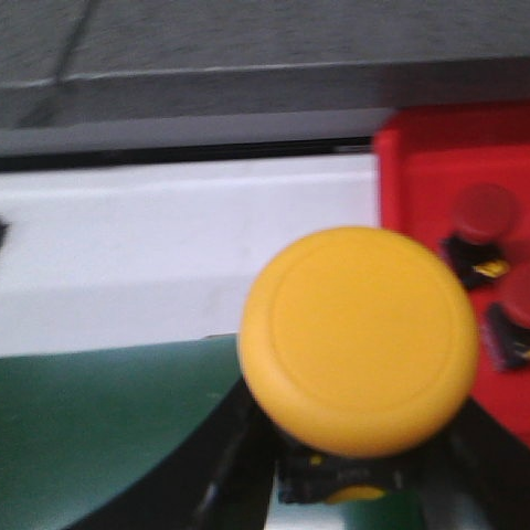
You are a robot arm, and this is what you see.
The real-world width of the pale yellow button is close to 3.5 cm.
